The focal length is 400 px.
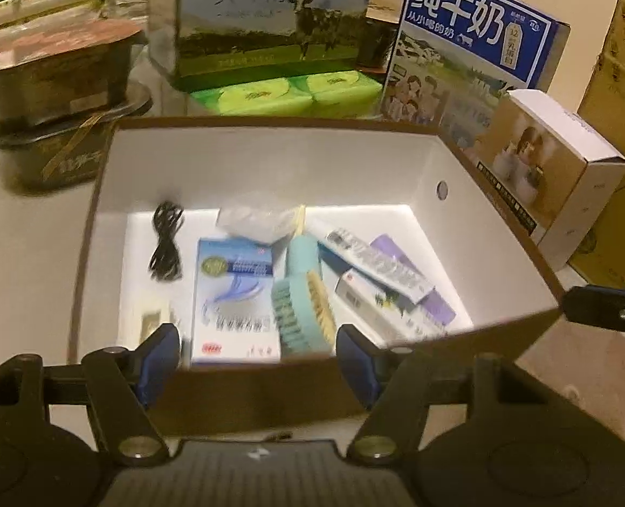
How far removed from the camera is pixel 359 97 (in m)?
0.514

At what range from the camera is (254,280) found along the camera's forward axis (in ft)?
1.060

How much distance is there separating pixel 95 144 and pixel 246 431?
348mm

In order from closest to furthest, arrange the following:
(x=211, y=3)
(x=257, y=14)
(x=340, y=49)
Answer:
(x=211, y=3), (x=257, y=14), (x=340, y=49)

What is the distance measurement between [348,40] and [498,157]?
26.1 centimetres

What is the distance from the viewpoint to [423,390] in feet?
0.278

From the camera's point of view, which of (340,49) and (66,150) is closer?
(66,150)

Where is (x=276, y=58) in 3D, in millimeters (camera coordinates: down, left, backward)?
(-241, 40, -458)

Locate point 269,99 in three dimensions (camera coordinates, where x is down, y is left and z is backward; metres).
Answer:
(-0.175, 0.046, -0.436)

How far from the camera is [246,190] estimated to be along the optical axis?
1.361 ft

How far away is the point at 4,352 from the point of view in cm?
26.0

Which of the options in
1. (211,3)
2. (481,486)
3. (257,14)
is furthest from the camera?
(257,14)

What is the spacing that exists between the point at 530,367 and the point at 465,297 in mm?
107

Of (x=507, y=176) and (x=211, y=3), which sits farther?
(x=507, y=176)

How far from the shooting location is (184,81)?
0.407 metres

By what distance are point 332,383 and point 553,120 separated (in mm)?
346

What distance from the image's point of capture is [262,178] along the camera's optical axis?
408 mm

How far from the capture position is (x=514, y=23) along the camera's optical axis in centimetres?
39.4

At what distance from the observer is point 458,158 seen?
0.395m

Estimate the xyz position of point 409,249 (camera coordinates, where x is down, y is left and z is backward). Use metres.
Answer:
(-0.004, -0.109, -0.447)

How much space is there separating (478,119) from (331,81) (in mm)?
207

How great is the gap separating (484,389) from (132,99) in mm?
470
